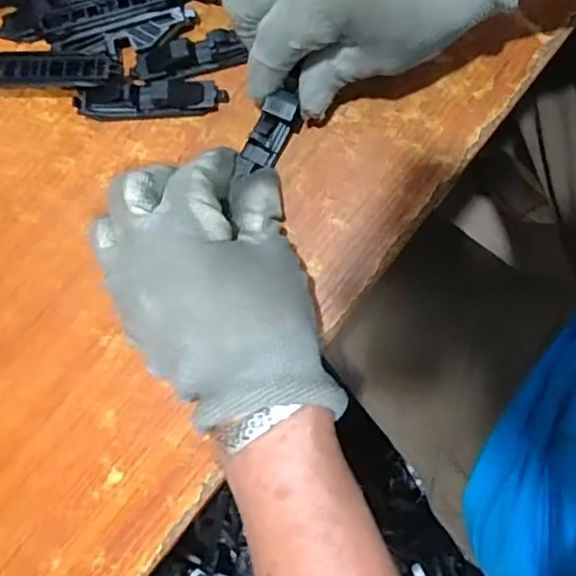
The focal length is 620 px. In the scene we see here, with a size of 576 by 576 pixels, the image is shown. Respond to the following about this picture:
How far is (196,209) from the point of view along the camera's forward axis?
0.915 ft

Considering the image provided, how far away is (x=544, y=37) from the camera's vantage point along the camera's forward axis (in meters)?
0.317

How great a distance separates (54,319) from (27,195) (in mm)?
72

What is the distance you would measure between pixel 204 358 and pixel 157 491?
3.89 inches

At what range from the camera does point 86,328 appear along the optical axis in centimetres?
35.3

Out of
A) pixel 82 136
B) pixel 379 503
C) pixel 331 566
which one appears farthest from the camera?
pixel 379 503

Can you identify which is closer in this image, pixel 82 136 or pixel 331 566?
pixel 331 566

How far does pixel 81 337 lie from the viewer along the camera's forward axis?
353 mm

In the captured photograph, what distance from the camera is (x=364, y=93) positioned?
13.14 inches

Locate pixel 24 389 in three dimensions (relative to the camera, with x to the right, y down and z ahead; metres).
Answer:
(-0.132, 0.048, 0.353)

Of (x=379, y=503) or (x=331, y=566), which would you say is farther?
(x=379, y=503)

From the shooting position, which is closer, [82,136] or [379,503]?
[82,136]

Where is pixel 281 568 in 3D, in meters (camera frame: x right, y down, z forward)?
(0.000, 0.110, 0.275)

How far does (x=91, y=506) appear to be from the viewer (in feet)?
1.135

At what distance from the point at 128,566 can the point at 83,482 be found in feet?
0.151

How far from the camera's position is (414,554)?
75.2cm

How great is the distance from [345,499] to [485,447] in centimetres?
15.5

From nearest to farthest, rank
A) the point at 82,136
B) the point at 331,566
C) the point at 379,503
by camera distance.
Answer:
the point at 331,566 < the point at 82,136 < the point at 379,503

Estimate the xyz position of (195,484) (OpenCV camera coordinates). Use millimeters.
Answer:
(-43, 93, 337)

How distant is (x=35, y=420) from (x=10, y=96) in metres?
0.179

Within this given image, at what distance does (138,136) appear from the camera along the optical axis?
35.4 cm

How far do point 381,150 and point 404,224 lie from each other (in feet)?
0.141

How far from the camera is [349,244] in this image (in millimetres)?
331
